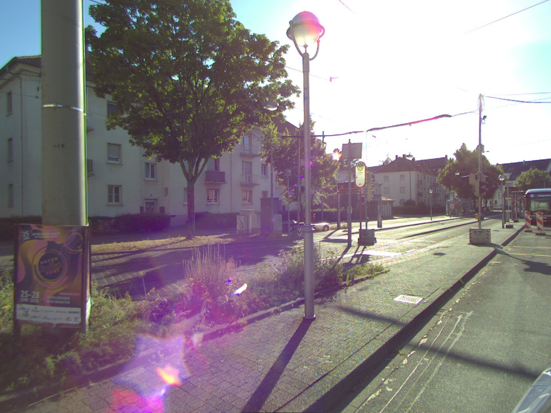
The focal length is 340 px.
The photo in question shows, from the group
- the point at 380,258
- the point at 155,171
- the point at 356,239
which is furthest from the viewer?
the point at 155,171

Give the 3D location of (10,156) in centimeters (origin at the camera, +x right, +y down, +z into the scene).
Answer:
(-1747, -320, 2273)

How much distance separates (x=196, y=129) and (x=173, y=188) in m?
13.2

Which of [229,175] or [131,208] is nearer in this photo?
[131,208]

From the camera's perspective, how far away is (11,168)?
22.2 metres

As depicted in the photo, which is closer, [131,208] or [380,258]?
[380,258]

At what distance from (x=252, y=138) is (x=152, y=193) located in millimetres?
12671

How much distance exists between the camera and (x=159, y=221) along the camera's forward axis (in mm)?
22834

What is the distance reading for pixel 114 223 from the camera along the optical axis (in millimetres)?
20498

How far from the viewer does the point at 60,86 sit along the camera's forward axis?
124 inches

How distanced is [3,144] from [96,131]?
20.2 ft

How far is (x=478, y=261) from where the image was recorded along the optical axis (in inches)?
352

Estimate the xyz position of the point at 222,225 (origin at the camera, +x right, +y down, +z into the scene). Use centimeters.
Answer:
(-426, 147, 2753)

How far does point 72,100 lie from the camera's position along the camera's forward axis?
3205 mm

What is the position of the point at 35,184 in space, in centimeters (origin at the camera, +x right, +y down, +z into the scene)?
(-1453, -130, 2088)

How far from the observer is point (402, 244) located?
14.9 m

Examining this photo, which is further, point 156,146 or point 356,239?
point 356,239

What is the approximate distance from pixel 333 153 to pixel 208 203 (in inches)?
529

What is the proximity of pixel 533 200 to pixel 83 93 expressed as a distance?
44.3 meters

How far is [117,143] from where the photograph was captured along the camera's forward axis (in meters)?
24.8

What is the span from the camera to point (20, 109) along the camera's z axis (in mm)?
20793

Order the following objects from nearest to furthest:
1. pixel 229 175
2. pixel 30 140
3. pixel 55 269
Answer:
pixel 55 269, pixel 30 140, pixel 229 175

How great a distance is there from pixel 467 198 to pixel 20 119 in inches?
2578
